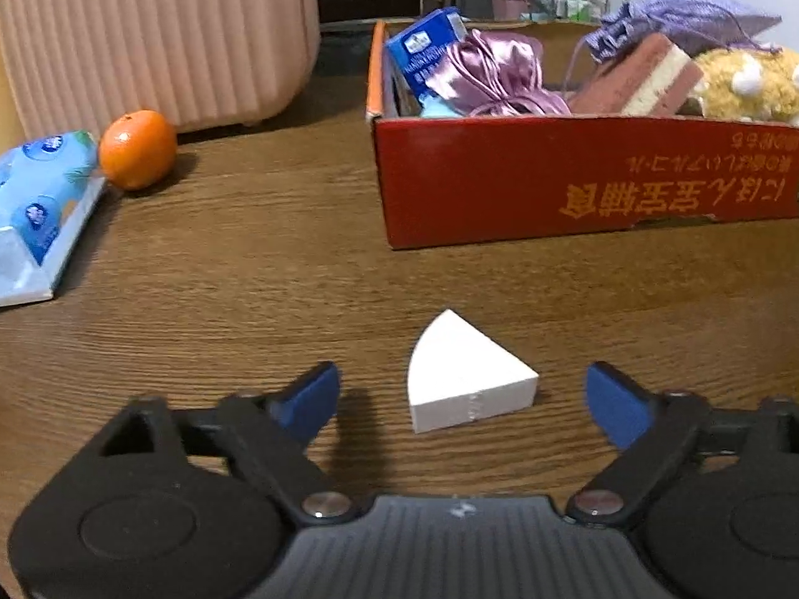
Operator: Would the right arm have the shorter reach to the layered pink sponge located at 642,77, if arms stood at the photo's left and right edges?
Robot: yes
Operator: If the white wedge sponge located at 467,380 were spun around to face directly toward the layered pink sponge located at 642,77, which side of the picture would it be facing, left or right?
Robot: right
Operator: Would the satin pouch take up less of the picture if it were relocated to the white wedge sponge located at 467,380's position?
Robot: no
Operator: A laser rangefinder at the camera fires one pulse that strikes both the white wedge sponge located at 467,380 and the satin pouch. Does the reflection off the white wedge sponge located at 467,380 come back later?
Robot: no
